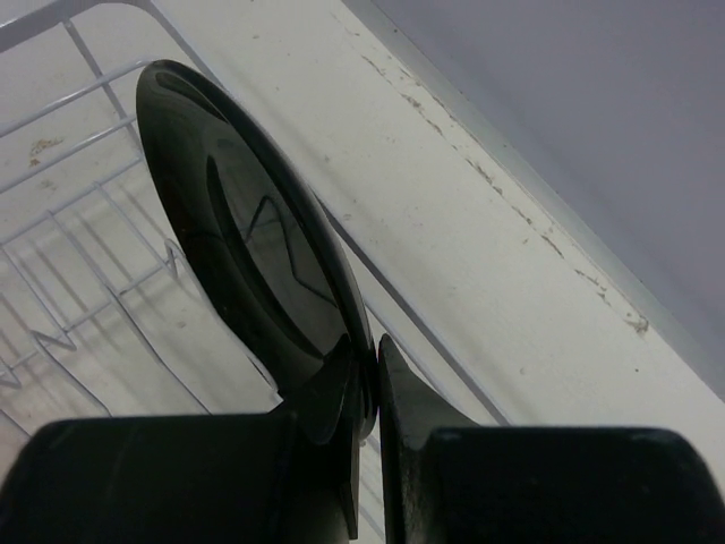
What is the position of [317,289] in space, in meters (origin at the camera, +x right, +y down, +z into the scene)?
(-0.018, 0.004, 0.153)

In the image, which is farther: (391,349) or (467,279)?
(467,279)

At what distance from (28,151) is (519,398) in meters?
0.348

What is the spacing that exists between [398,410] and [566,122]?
0.922 ft

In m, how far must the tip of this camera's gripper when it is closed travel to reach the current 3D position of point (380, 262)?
0.150

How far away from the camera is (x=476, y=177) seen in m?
0.324

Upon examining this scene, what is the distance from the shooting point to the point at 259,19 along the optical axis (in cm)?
32.2

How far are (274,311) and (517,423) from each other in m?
0.191

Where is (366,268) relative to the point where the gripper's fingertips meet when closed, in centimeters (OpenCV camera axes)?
(-0.2, -2.5, 14.4)

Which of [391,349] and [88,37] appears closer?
[391,349]

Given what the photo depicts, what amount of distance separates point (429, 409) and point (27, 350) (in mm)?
263

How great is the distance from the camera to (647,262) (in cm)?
32.8

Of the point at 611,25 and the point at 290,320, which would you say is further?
the point at 611,25

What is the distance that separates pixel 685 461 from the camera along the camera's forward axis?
0.106 feet

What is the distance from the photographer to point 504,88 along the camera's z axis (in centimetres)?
32.1

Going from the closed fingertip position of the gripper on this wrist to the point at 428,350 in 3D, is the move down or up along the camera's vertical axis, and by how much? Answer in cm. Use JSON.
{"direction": "down", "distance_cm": 2.8}

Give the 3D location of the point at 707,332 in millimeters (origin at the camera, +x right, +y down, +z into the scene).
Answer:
(249, 40, 326)

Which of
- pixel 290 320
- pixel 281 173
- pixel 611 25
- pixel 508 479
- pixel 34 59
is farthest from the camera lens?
pixel 34 59

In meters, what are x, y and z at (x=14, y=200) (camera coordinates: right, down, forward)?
(-0.215, -0.048, 0.265)

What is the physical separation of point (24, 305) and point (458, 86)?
32.7 centimetres

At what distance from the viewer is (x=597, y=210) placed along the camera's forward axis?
1.088 ft

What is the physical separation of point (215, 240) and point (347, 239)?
131mm

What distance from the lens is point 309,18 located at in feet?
1.081

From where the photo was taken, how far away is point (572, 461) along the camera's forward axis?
3.2cm

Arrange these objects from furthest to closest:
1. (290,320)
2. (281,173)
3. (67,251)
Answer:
(67,251) → (290,320) → (281,173)

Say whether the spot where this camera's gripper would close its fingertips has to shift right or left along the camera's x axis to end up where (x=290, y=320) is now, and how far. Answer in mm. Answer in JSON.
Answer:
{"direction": "left", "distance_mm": 30}

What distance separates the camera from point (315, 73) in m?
0.320
